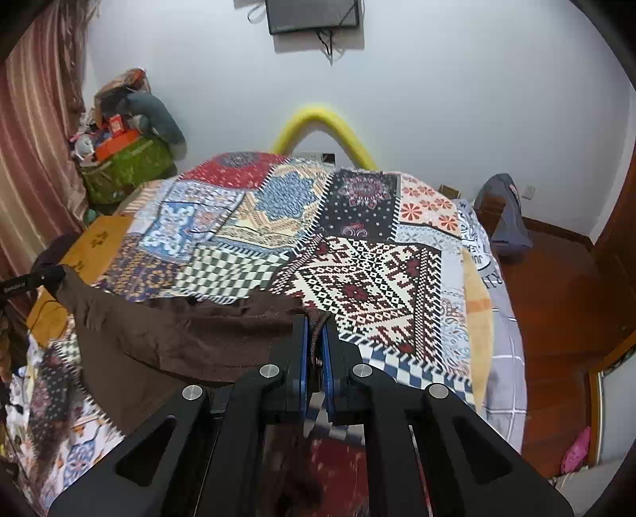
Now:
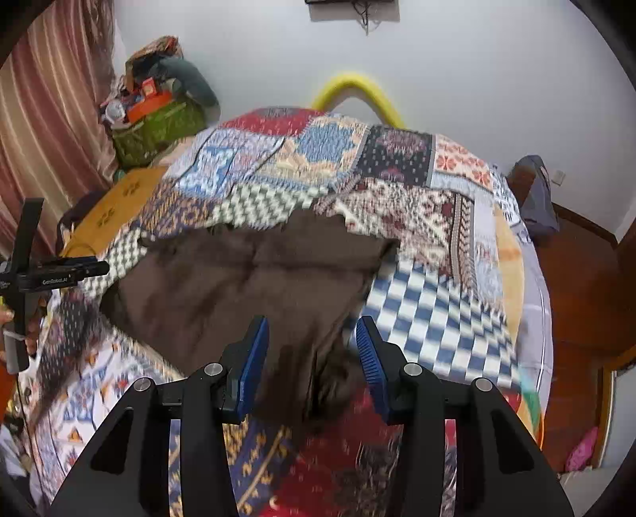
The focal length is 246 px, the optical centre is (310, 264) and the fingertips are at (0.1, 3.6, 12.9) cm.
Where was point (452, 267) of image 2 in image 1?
[416, 337]
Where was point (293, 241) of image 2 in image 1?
[248, 329]
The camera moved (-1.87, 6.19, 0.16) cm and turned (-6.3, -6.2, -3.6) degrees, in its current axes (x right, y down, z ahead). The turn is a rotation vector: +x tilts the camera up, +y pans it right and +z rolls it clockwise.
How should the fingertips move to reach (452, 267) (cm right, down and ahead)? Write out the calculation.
In image 1: (416, 337)
Lens distortion: too large to triangulate
Depth ≈ 25.3 cm
Right of the camera ≈ 16.7 cm
Down from the camera ≈ 0.4 cm
From the fingertips = (right, down, depth) - fingertips = (16.7, 0.4, 25.3) - (0.1, 3.6, 12.9) = (16.6, -3.2, 12.4) cm
Would the fingertips close on that exact spot? no
